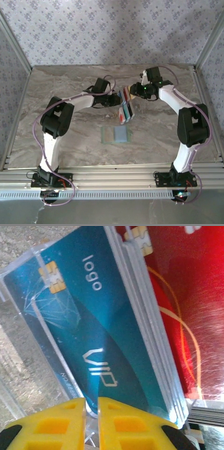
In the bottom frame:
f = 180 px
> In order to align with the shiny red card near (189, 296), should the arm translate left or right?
Right.
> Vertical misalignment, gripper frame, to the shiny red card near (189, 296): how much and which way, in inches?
Up by 2.2in.
